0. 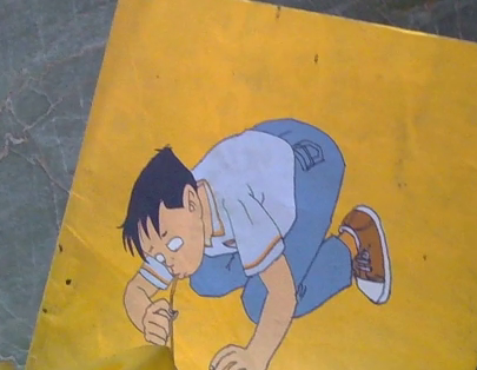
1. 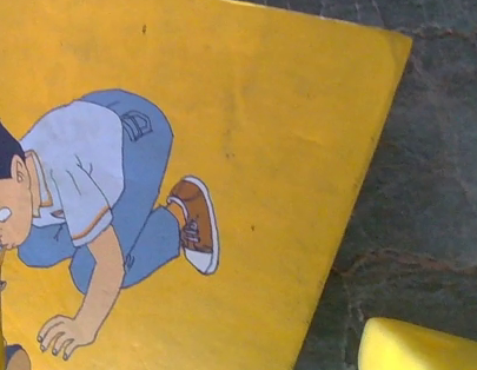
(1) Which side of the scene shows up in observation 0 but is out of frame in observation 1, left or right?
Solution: left
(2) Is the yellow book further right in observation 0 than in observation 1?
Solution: yes
